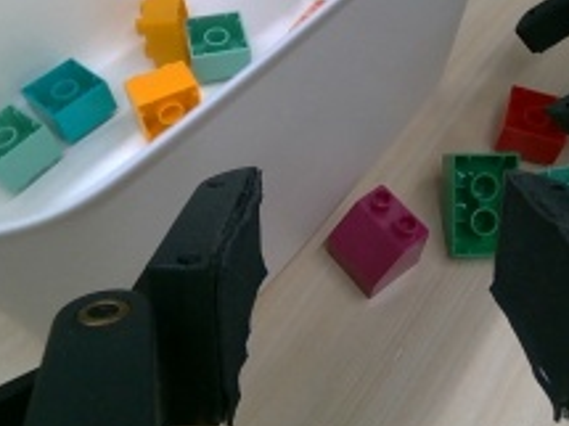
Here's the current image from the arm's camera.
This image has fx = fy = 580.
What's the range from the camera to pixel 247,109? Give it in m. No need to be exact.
Somewhere near 0.14 m.
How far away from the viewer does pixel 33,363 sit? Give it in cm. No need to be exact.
Looks like 25 cm.
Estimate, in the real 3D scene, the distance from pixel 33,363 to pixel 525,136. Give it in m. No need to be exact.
That's roughly 0.25 m.
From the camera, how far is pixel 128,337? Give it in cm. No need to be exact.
7 cm.
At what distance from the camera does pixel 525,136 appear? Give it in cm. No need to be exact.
It's 28 cm away.
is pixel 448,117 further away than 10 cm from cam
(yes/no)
yes
